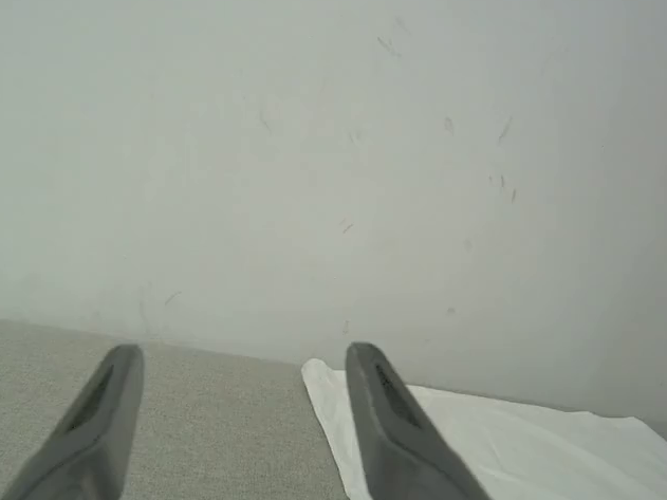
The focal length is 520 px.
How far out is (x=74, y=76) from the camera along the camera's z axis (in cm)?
56.0

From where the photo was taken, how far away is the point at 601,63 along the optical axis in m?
0.612

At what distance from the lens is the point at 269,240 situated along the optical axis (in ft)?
2.093

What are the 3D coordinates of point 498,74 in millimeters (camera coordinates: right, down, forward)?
(176, -189, 604)

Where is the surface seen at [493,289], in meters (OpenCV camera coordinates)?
(0.198, 0.051, 0.685)

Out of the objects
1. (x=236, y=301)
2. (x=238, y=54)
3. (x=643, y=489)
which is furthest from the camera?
(x=236, y=301)

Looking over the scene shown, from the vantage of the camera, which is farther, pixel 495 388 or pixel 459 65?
pixel 495 388

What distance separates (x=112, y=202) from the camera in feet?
1.988

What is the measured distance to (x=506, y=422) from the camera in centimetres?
50.3

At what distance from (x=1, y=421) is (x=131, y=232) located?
32.1cm

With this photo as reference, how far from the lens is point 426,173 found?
2.068 feet

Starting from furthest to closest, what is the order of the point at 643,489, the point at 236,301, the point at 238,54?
the point at 236,301, the point at 238,54, the point at 643,489

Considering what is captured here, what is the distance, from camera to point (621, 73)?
61.8 centimetres

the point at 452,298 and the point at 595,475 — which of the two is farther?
the point at 452,298

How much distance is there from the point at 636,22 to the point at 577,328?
1.184ft

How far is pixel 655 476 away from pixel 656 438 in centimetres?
9.7

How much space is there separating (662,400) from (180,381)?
26.62 inches

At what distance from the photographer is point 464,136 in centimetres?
62.1

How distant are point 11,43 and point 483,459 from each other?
62.7cm

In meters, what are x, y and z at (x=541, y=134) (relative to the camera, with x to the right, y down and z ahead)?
(0.231, -0.128, 0.630)

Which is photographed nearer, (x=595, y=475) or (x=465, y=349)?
(x=595, y=475)

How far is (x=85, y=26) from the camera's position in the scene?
1.795 feet

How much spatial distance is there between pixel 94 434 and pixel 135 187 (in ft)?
1.872
